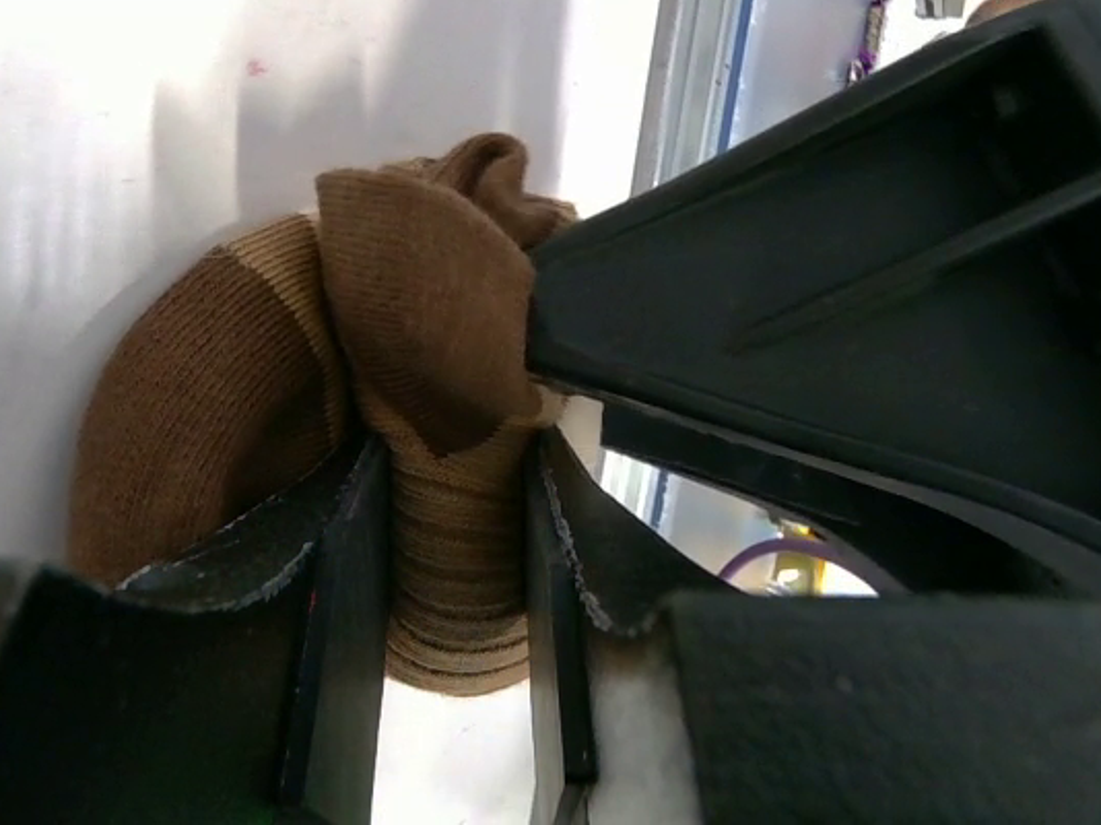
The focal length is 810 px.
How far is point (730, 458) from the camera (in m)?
0.16
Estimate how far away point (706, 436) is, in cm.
16.4
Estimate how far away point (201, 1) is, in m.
0.10
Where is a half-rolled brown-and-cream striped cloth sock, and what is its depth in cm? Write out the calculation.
Pixel: (384, 304)
Edge pixels: (105, 367), (551, 424)
Size in pixels = √((551 - 105)² + (424 - 367)²) = 450 px
Physical size ≈ 6.4 cm
Depth = focal length · physical size / size in pixels = 810 · 6.4 / 450 = 11.5 cm
